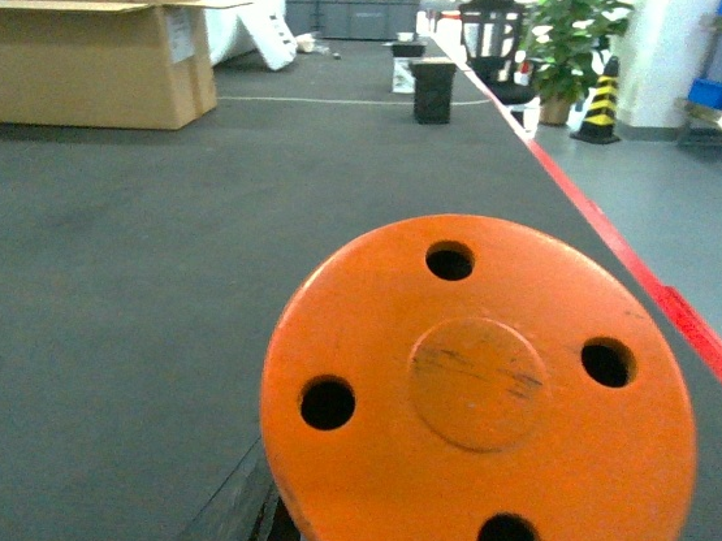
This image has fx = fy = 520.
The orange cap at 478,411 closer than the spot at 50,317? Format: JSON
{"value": true}
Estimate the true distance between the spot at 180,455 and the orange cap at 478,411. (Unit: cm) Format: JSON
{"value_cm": 35.5}
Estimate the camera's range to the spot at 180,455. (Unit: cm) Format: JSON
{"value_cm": 37.5}
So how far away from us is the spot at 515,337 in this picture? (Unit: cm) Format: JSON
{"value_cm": 7.6}
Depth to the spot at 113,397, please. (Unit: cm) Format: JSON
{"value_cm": 42.7}
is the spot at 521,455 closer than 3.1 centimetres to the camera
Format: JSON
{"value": false}
